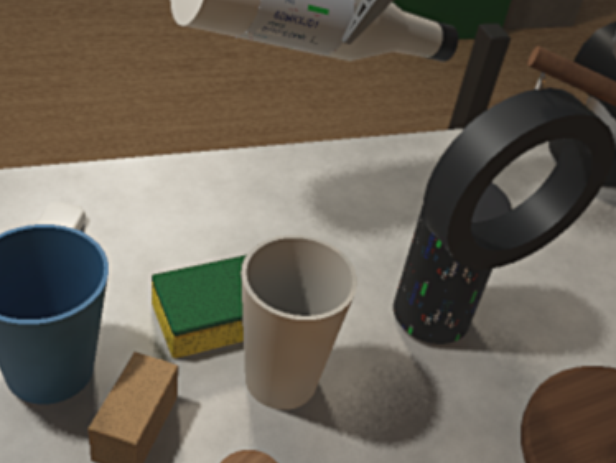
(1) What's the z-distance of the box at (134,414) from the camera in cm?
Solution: Approximately 52 cm
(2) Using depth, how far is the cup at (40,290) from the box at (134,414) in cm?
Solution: Approximately 12 cm
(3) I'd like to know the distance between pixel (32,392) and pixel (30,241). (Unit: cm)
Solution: Approximately 10 cm
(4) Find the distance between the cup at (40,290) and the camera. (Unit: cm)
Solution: Approximately 58 cm
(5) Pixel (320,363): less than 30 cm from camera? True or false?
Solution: False
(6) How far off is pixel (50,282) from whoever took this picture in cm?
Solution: Approximately 57 cm
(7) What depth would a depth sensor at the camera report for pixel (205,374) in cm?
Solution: Approximately 60 cm
